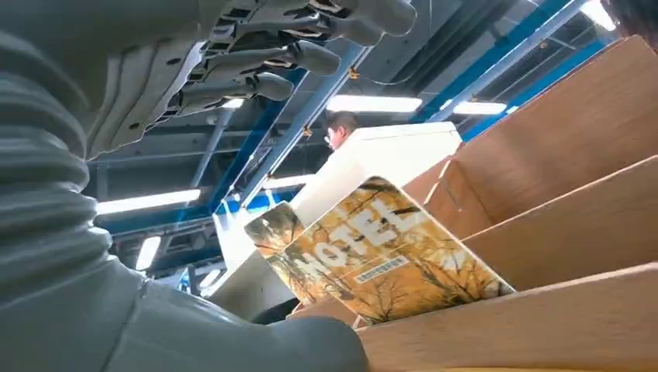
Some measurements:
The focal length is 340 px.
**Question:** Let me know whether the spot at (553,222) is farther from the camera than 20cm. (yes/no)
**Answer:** No

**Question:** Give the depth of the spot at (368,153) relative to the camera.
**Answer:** 39.8cm

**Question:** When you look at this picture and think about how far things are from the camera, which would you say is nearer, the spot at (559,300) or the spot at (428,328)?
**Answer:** The spot at (559,300)

